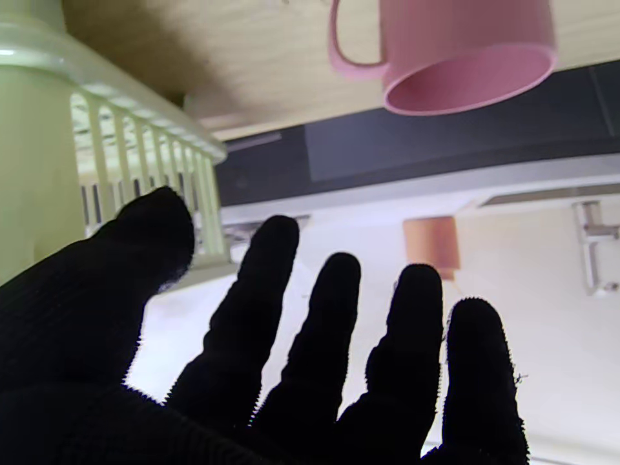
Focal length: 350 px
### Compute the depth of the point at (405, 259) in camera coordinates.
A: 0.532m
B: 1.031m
A: 0.532m

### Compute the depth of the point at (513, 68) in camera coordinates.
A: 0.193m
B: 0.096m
A: 0.193m

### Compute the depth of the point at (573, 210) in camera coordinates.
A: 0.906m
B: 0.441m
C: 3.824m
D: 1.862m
B: 0.441m

